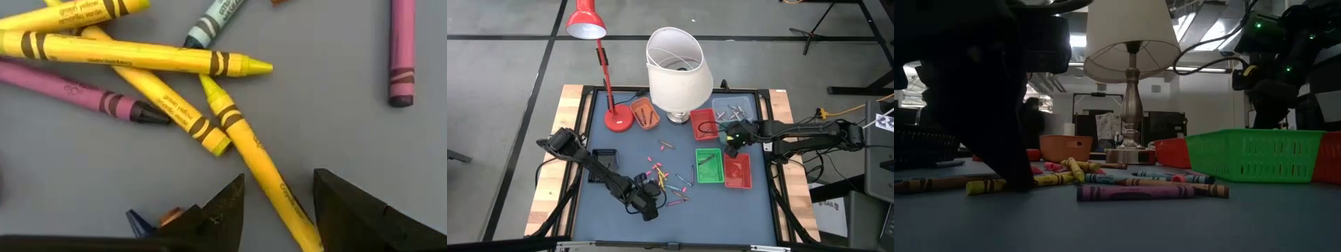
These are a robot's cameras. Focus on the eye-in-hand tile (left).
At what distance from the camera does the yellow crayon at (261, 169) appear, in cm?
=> 10.1 centimeters
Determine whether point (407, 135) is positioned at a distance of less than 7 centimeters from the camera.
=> no
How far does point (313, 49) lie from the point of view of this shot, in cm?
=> 11.4 centimeters
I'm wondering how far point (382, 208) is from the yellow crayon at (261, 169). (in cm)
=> 4.2 centimeters
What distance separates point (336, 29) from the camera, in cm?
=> 11.5 centimeters
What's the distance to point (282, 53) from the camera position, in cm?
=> 11.4 centimeters
